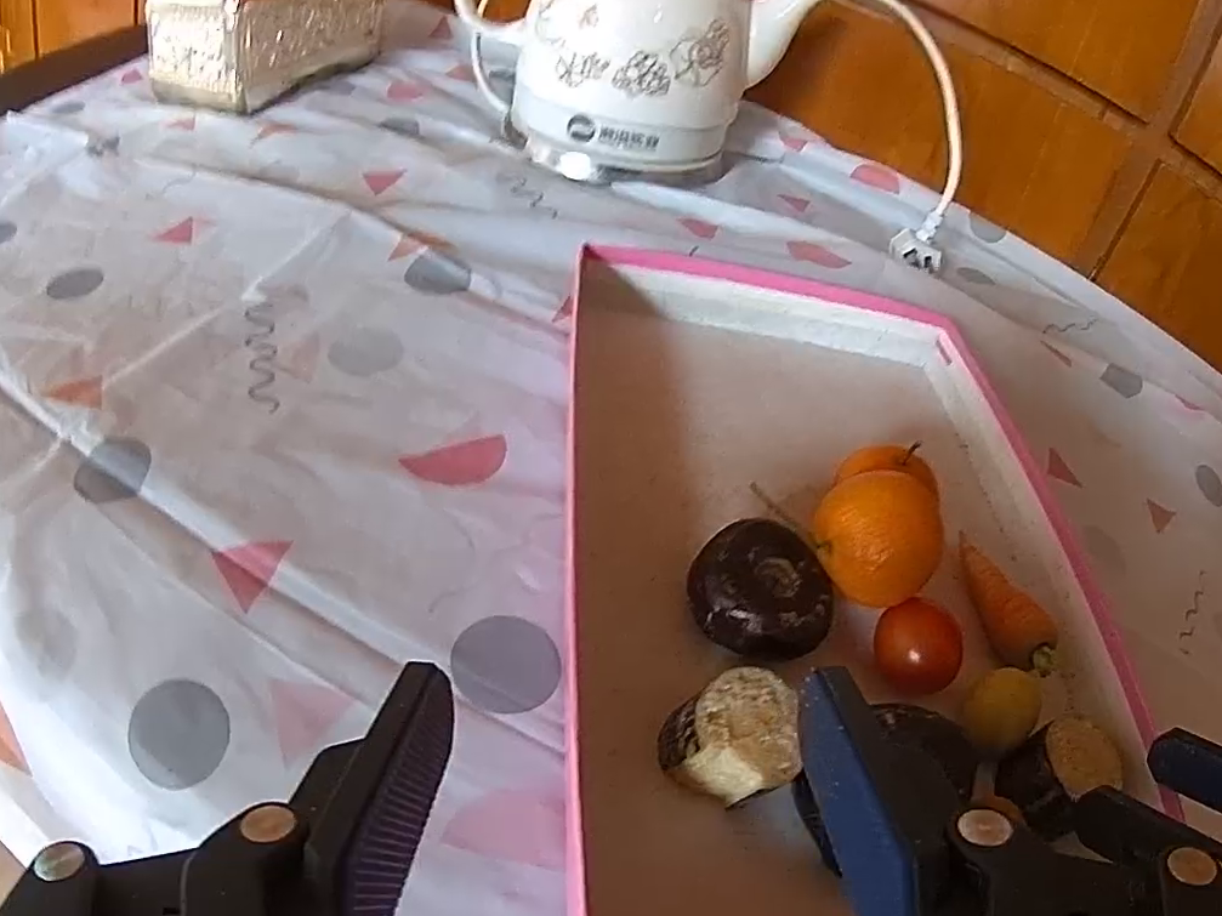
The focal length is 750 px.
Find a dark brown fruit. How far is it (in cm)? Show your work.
Location: (760, 591)
Endpoints: (708, 542), (815, 648)
Size in the image = √((815 − 708)² + (648 − 542)²) = 151 px
Real size ≈ 4.4 cm
Depth = focal length × real size / size in the image = 750 × 4.4 / 151 = 21.9 cm
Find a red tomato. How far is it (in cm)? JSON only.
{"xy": [915, 646], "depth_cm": 20.8}
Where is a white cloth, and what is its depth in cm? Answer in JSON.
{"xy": [153, 427], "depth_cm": 23.0}
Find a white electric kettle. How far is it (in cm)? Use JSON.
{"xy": [644, 44], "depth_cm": 37.6}
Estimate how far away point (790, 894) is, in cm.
16.8
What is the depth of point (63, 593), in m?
0.178
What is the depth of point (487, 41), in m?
0.473
